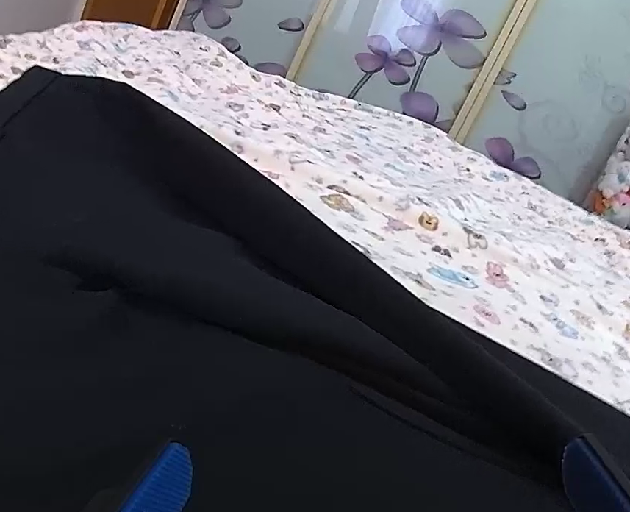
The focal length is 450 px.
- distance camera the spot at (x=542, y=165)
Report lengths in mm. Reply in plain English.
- In this image, the depth of the spot at (x=542, y=165) is roughly 2007 millimetres.
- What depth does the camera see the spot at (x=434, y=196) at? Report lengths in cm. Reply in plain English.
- The depth of the spot at (x=434, y=196) is 66.8 centimetres.
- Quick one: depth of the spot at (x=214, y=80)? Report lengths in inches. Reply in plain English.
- The camera is separated from the spot at (x=214, y=80) by 31.7 inches.
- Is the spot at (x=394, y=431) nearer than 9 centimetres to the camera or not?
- No.
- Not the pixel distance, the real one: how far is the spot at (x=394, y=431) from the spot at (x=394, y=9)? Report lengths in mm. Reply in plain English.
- A straight line from the spot at (x=394, y=431) to the spot at (x=394, y=9) would be 2117 millimetres long.
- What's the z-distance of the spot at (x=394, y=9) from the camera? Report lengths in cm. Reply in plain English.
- The spot at (x=394, y=9) is at a depth of 188.2 centimetres.
